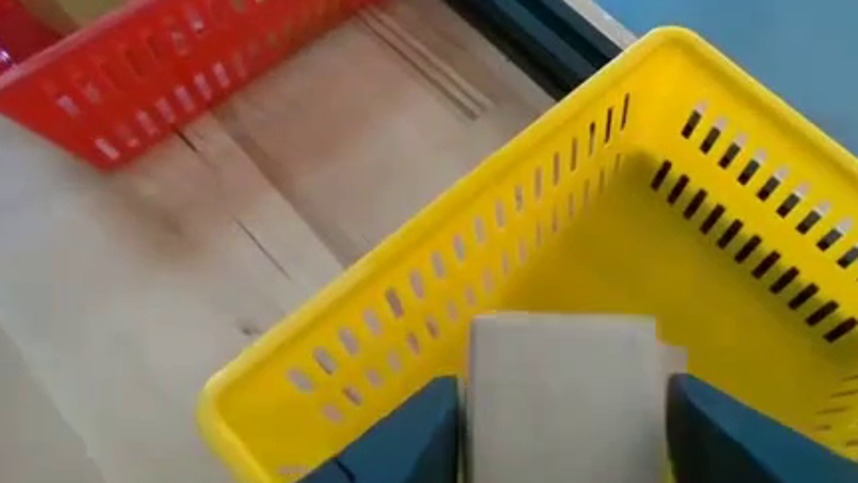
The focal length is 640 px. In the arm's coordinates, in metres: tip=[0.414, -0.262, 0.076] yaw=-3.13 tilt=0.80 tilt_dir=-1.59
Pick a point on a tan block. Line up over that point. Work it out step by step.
Tan block: at (561, 420)
Where the gripper would land: (566, 401)
Offset right in the picture ≈ -0.003 m
Offset up in the picture ≈ -0.006 m
Picture right, in the arm's axes = (cos(yaw), sin(yaw)) = (cos(-3.13), sin(-3.13)) = (-1.000, -0.012)
Picture up, in the arm's axes = (-sin(yaw), cos(yaw)) = (0.012, -1.000)
Move = offset right · picture right + offset up · picture up = -0.003 · (-1.000, -0.012) + (-0.006) · (0.012, -1.000) = (0.003, 0.006) m
Target = tip + move = (0.414, -0.262) + (0.003, 0.006) = (0.417, -0.256) m
Distance to move = √(0.003² + 0.006²) = 0.007 m
Already lined up (within 0.02 m)? 0.007 < 0.02, so yes
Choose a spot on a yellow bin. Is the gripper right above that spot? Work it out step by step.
Yellow bin: at (795, 259)
Where the gripper would land: (566, 401)
Offset right in the picture ≈ 0.075 m
Offset up in the picture ≈ 0.057 m
Picture right, in the arm's axes = (cos(yaw), sin(yaw)) = (cos(-3.13), sin(-3.13)) = (-1.000, -0.012)
Picture up, in the arm's axes = (-sin(yaw), cos(yaw)) = (0.012, -1.000)
Move = offset right · picture right + offset up · picture up = 0.075 · (-1.000, -0.012) + 0.057 · (0.012, -1.000) = (-0.074, -0.058) m
Target = tip + move = (0.414, -0.262) + (-0.074, -0.058) = (0.340, -0.320) m
Distance to move = √((-0.074)² + (-0.058)²) = 0.094 m
Lined up (within 0.02 m)? 0.094 ≥ 0.02, so no
